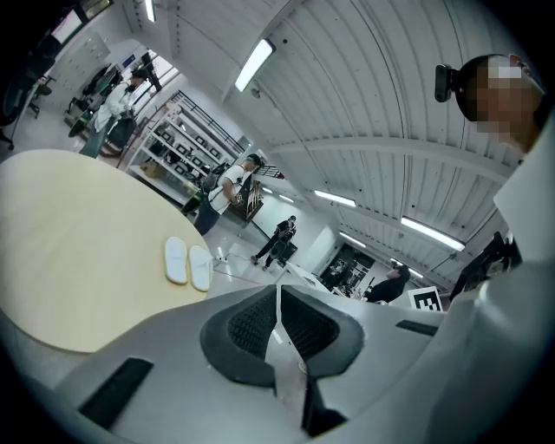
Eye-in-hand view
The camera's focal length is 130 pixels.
Q: The spot at pixel 270,158 vs the spot at pixel 348,179: is the first one farther from the camera? Reply YES or NO.
A: YES
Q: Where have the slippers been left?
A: On the round table, near its edge
Q: Taking depth into account, what's the distance between the spot at pixel 386,142 and the slippers at 176,262? A rough figure will do.
A: The vector from the spot at pixel 386,142 to the slippers at 176,262 has a length of 2.4 meters.
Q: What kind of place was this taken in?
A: It looks like a workshop or lab with a ribbed white ceiling and long strip lights.
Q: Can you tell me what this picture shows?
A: A wide, tilted fisheye view past a gripper's jaws shows a round pale table with light-coloured slippers on it, in a large room where several people are standing or working.
Q: What depth would a depth sensor at the camera report for the spot at pixel 181,153? A rough figure will do.
A: The spot at pixel 181,153 is at a depth of 2.3 meters.
Q: From this vantage point, how far off is the slippers at 176,262? A rough figure will do.
A: The z-distance from the camera to the slippers at 176,262 is 0.4 meters.
